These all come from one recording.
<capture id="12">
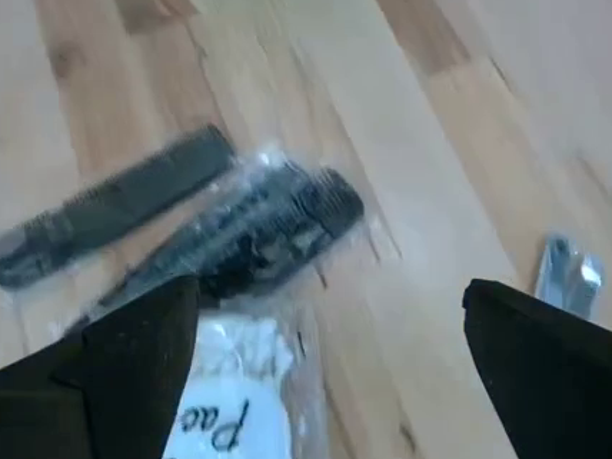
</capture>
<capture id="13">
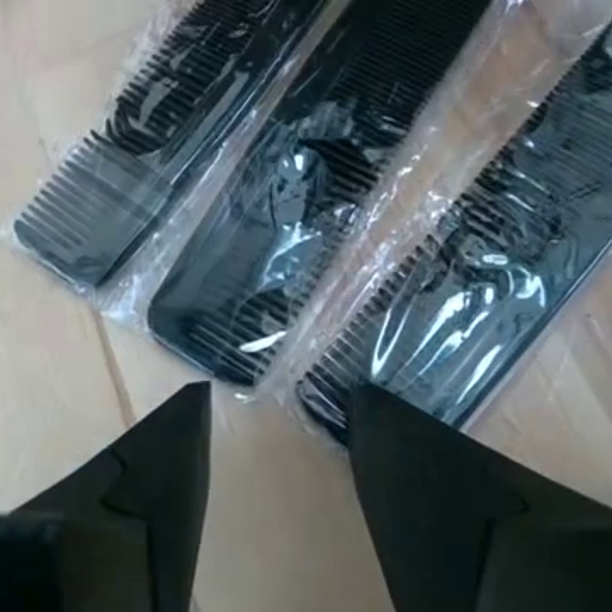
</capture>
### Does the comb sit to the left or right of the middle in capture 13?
right

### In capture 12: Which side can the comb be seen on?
left

